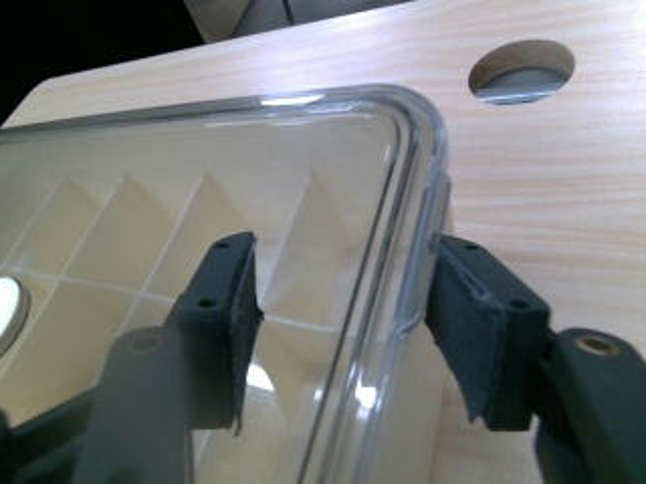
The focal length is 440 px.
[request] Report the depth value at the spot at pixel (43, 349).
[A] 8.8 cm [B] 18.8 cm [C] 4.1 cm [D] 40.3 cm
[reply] [B]
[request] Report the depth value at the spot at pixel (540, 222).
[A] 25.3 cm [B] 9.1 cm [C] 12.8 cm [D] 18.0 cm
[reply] [D]
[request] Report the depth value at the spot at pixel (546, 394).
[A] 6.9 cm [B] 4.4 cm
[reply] [A]
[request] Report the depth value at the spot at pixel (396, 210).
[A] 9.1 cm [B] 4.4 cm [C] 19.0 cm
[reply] [A]
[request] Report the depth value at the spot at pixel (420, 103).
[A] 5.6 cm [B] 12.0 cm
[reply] [B]
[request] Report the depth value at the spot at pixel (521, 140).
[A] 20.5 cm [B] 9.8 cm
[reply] [A]
